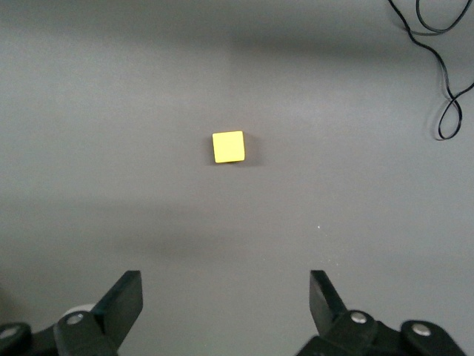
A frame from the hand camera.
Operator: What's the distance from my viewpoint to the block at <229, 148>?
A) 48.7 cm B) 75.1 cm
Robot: A
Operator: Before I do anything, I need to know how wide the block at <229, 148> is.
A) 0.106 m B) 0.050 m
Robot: B
